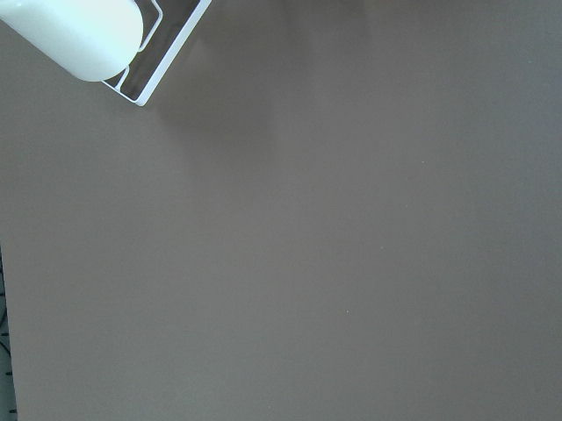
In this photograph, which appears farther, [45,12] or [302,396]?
[302,396]

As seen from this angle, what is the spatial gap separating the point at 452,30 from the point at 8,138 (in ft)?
1.45

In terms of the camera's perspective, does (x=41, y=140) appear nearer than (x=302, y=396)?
No

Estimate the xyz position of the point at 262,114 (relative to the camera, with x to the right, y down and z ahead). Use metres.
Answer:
(-0.018, -0.091, 0.379)

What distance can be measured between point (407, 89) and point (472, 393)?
0.884 ft

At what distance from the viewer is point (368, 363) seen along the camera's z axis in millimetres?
361

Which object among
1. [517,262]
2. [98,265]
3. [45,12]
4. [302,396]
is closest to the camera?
[45,12]

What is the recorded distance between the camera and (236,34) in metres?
0.38

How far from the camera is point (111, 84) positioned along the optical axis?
0.39 m

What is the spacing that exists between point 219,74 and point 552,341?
1.229 feet

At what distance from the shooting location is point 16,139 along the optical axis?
0.41m

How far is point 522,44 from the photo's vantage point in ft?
1.14

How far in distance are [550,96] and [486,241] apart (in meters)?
0.13

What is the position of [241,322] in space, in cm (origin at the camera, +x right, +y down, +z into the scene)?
(-3.7, 10.1, 37.8)

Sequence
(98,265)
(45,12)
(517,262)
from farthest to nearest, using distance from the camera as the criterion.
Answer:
(98,265)
(517,262)
(45,12)

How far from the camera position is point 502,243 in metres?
0.35

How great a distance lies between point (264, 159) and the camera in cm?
37.8

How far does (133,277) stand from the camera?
1.293 feet

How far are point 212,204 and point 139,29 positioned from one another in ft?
0.52

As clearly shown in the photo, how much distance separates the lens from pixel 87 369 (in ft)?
1.31

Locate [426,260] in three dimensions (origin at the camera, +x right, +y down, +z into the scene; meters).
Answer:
(0.126, 0.042, 0.355)

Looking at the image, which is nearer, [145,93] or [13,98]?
[145,93]

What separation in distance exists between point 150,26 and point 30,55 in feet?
0.45
